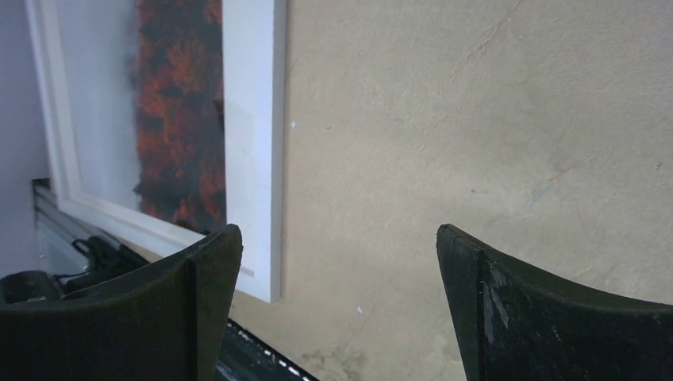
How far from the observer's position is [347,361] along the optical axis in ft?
1.01

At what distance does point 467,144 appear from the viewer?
0.727 ft

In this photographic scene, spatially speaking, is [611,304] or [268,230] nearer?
[611,304]

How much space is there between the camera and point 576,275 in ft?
0.67

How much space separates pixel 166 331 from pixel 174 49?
342 millimetres

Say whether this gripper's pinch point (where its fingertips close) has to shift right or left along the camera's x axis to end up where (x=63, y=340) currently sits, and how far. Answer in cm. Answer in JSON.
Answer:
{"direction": "left", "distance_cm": 4.3}

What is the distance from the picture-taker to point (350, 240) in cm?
28.2

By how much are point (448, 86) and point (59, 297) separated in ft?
1.48

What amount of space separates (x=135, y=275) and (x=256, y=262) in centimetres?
24.8

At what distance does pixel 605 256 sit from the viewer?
0.20m

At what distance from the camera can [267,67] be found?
11.07 inches

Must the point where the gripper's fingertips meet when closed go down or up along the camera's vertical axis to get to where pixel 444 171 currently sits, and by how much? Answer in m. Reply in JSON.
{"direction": "up", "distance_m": 0.032}

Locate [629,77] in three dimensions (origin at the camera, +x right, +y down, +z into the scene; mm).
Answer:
(147, -61, 175)

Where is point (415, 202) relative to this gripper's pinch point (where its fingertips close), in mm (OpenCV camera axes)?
(53, -11, 97)

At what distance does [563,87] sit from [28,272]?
53.7cm

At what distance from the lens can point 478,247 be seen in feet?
0.37

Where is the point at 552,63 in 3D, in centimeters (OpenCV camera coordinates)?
(11.7, -7.4, 19.0)

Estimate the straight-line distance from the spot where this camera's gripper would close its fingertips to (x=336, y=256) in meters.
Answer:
0.15

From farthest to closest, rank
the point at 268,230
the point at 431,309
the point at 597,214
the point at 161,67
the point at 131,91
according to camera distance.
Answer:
the point at 131,91, the point at 161,67, the point at 268,230, the point at 431,309, the point at 597,214

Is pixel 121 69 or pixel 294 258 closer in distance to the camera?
pixel 294 258

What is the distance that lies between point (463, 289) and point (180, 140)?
34.2cm

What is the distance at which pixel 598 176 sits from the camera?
18.9 cm

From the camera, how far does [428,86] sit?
0.744 ft

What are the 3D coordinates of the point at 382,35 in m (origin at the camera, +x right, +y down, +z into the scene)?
(0.027, -0.111, 0.236)

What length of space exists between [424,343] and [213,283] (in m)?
0.20

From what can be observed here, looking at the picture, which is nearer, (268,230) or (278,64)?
(278,64)

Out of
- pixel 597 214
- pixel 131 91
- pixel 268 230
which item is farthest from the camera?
pixel 131 91
